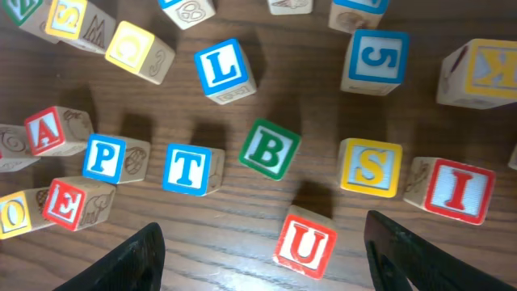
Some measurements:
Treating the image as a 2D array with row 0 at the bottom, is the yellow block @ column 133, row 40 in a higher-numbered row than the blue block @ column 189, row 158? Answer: yes
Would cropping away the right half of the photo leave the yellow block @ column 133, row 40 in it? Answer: yes
